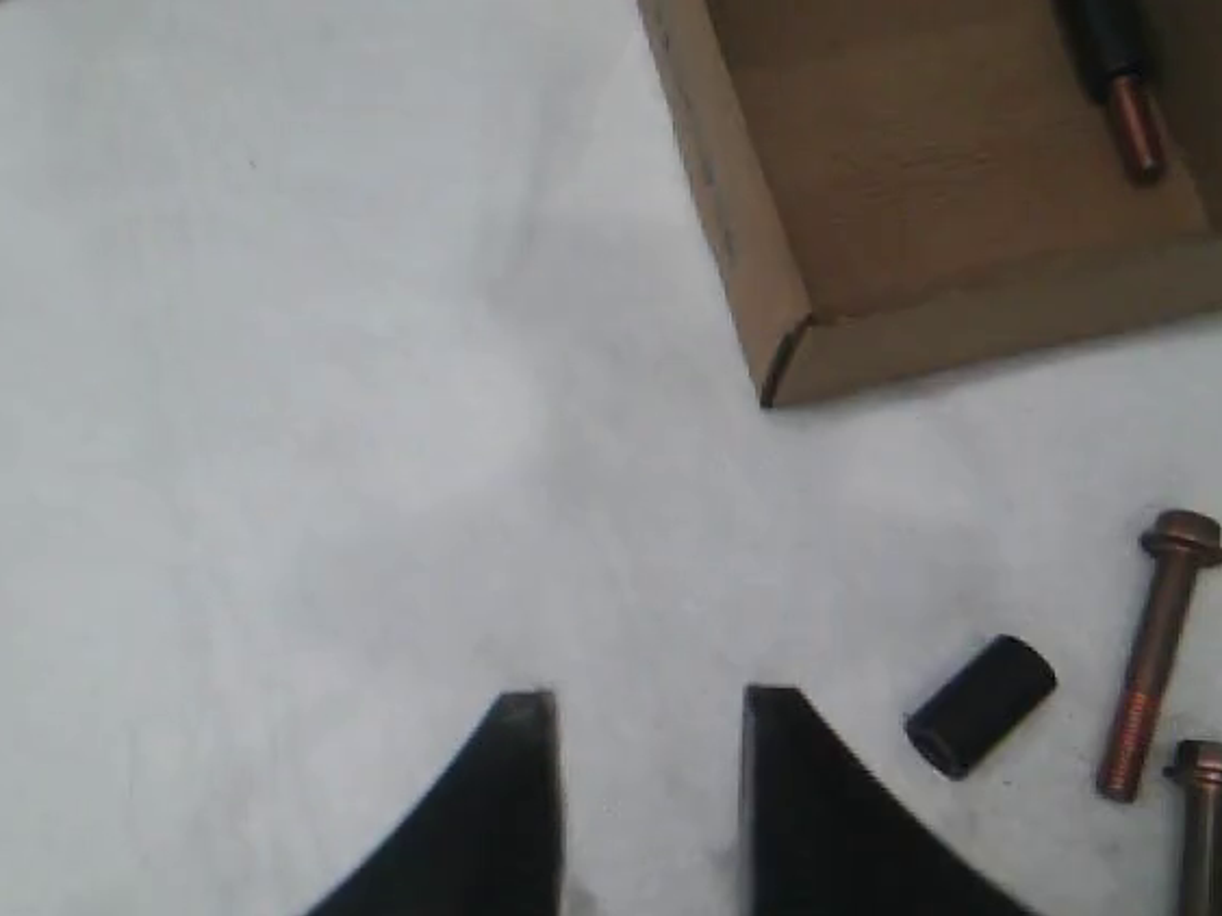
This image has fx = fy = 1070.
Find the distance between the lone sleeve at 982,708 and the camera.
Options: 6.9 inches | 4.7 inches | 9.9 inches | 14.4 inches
9.9 inches
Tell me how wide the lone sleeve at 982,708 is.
0.7 inches
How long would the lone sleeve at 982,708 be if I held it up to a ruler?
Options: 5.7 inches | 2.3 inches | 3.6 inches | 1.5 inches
1.5 inches
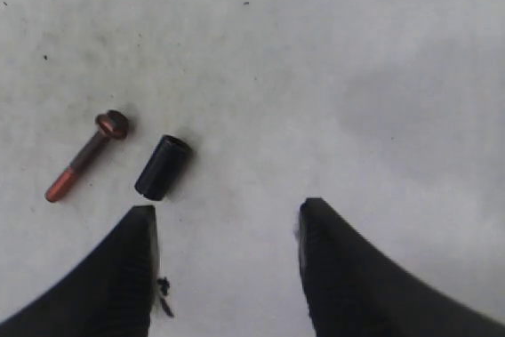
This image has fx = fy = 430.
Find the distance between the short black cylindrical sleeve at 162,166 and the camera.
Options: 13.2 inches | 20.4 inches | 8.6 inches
8.6 inches
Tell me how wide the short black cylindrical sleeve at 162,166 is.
0.8 inches
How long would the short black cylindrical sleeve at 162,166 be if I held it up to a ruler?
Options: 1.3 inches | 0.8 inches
1.3 inches
